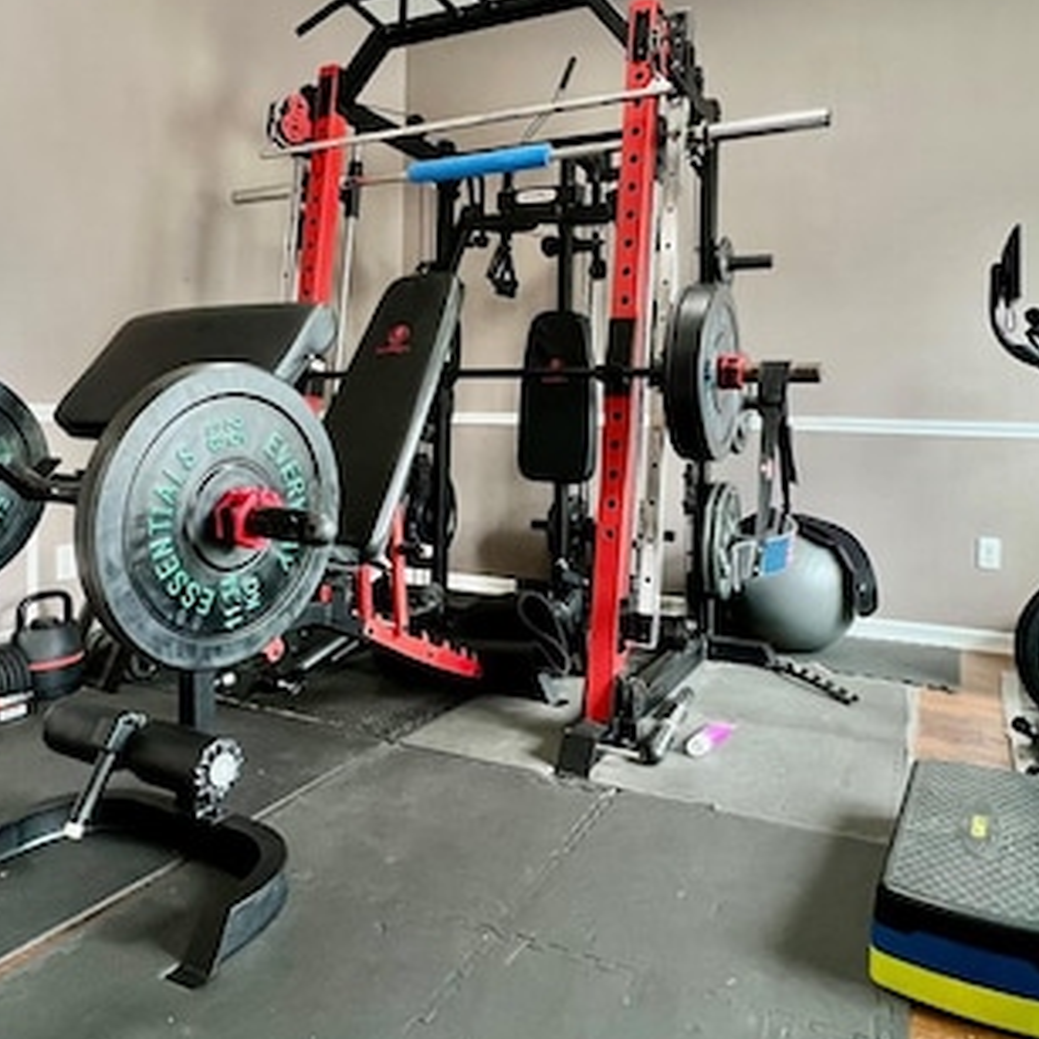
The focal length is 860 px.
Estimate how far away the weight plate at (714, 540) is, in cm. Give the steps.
Edge pixels: (719, 481), (716, 598)
Real span ≈ 36.4 cm
Apparent span = √((719 - 716)² + (598 - 481)²) = 117 px
Depth = focal length × real span / apparent span = 860 × 36.4 / 117 = 267.6 cm
